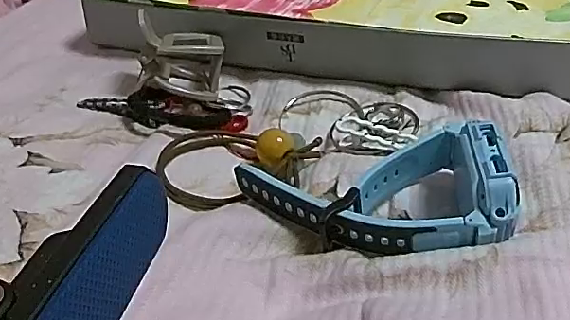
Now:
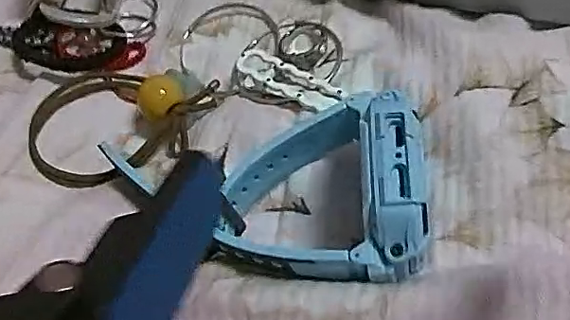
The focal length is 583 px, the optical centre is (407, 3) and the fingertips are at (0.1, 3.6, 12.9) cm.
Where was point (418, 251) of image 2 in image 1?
[514, 215]
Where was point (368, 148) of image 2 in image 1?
[469, 147]
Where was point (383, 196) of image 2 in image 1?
[488, 173]
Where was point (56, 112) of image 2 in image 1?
[176, 157]
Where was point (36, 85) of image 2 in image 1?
[152, 139]
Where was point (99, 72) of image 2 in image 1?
[213, 131]
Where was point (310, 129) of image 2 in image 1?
[412, 150]
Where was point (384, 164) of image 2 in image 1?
[484, 155]
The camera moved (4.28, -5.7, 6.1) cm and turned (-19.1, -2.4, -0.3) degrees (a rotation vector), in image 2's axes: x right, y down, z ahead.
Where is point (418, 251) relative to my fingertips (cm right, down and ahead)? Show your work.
Match in image 1: (514, 215)
Lens distortion: large, but it mostly cancels out here
With the camera's turn undone = (514, 215) rotated by (19.1, 2.4, 0.3) degrees = (532, 13)
Shift in y = 13 - 251 = -238 px
Pixels from centre = 13 - 3 = 10 px
Depth = (focal length * move down - pixels from centre * move ahead) / shift = (583 * (-5.7) - 10 * 6.1) / (-238) = (-3323.1 - 61) / (-238) = -3384.1 / (-238) = 14.2 cm
Right of the camera: about 0.3 cm
Down from the camera: about 6.5 cm
Offset = (right, down, depth) - fingertips = (0.3, 6.5, 14.2) - (0.1, 3.6, 12.9) = (0.2, 2.9, 1.3) cm
Would closing now pinch that exact spot? no
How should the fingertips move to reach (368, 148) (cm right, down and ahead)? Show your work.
Match in image 1: (469, 147)
Lens distortion: small
With the camera's turn undone = (469, 147) rotated by (19.1, 2.4, 0.3) degrees = (492, -50)
Shift in y = -50 - 148 = -198 px
Pixels from centre = -50 - 3 = -53 px
Depth = (focal length * move down - pixels from centre * move ahead) / shift = (583 * (-5.7) - (-53) * 6.1) / (-198) = (-3323.1 - (-323.3)) / (-198) = -2999.8 / (-198) = 15.2 cm
Right of the camera = (x - centre x) * depth / focal length = (368 - 407) * 15.2 / 583 = -1.0 cm
Down from the camera = (y - centre y) * depth / focal length = (148 - 3) * 15.2 / 583 = 3.8 cm
Offset = (right, down, depth) - fingertips = (-1.0, 3.8, 15.2) - (0.1, 3.6, 12.9) = (-1.1, 0.2, 2.3) cm
Would closing now pinch that exact spot? no
